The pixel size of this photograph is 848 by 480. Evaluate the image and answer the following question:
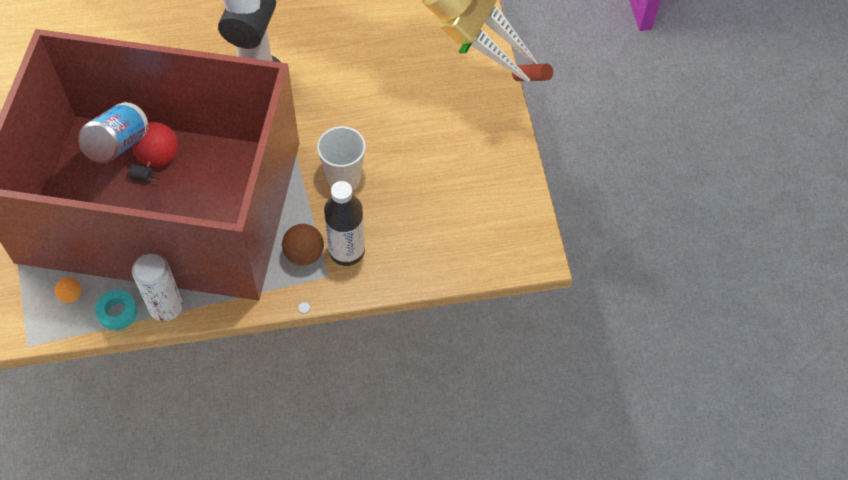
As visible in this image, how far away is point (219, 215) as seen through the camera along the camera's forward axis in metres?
1.856

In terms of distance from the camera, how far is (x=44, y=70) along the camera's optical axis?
5.883ft

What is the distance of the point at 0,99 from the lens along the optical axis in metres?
1.965

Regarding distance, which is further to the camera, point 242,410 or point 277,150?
point 242,410

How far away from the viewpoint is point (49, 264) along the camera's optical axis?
1.792m

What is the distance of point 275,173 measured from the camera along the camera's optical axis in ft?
5.789

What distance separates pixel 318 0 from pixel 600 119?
2.992ft

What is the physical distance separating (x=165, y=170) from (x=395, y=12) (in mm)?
514

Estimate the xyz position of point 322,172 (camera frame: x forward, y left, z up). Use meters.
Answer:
(1.903, 0.170, 0.113)

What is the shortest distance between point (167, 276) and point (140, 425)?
783 mm

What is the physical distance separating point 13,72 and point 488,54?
2.834ft

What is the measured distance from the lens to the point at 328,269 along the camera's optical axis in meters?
1.814

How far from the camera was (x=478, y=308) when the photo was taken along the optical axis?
2487 mm

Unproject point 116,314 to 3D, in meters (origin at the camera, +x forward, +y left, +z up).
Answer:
(1.769, 0.479, -0.116)

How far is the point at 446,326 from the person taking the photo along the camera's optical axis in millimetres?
2465

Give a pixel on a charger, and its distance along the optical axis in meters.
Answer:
[142,174], 1.863 meters

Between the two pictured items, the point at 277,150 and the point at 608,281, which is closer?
the point at 277,150

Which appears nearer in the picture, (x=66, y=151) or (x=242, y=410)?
(x=66, y=151)
